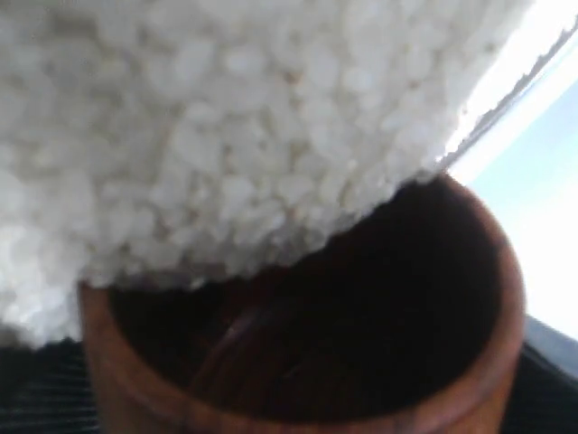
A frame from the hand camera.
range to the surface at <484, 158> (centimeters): 34.8
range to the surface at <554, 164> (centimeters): 47.6
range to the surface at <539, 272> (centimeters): 49.7
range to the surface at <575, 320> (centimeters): 47.9
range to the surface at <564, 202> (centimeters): 47.4
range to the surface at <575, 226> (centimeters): 46.9
